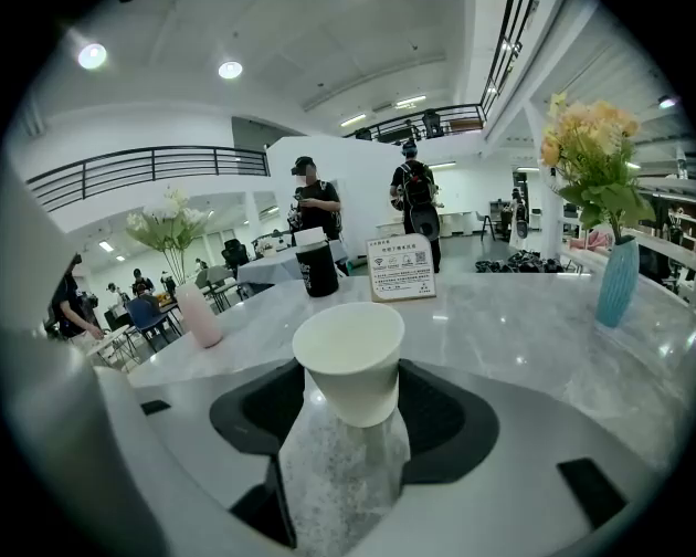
(1) camera distance: the spot at (455,263) less than the spot at (328,205)? Yes or no?
Solution: No.
(2) please estimate depth for the spot at (231,384)
Solution: Roughly 0.17 metres from the viewpoint.
(3) For this image, is the camera closer to the spot at (333,349) or not, when compared with the spot at (329,164)? Yes or no?
Solution: Yes.
(4) how far away is the spot at (333,138) from the camera in this shot
Solution: 3.11 metres from the camera.
(5) Compute the depth of the spot at (359,233) in camera coordinates.
Solution: It's 3.45 metres away.
